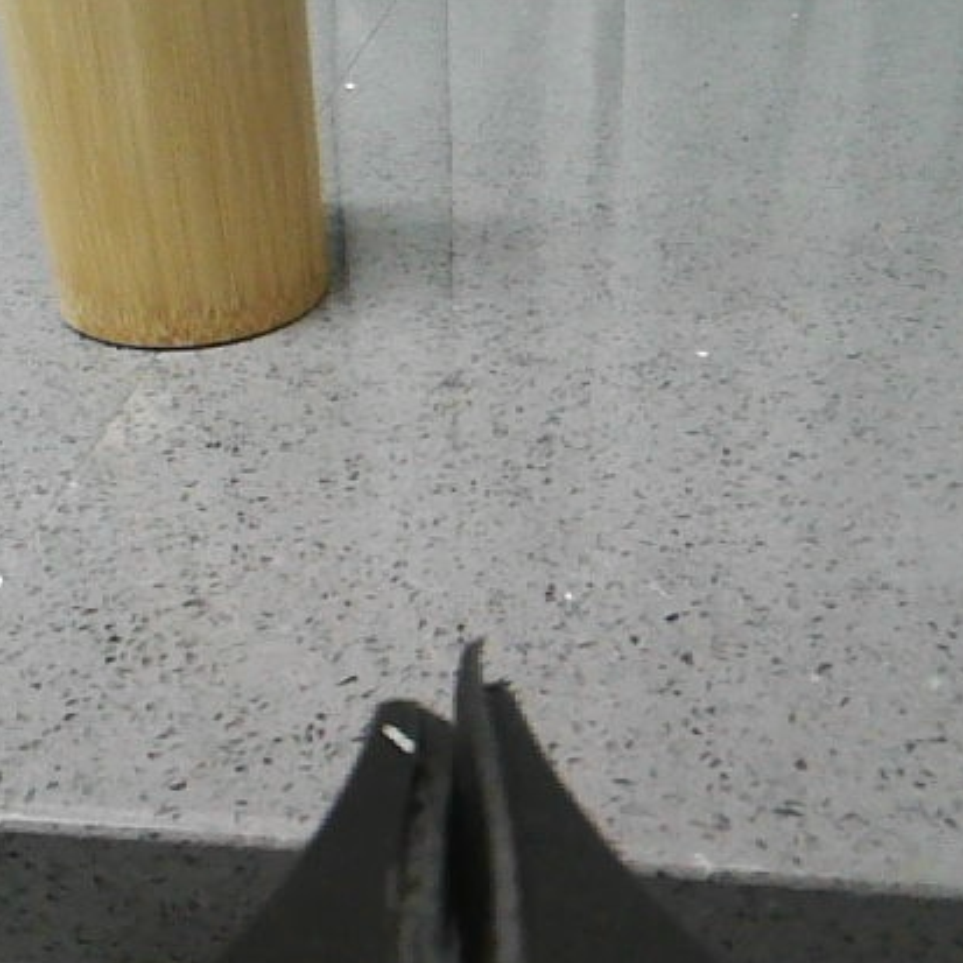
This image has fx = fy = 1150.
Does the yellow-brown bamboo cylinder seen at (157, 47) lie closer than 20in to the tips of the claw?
yes
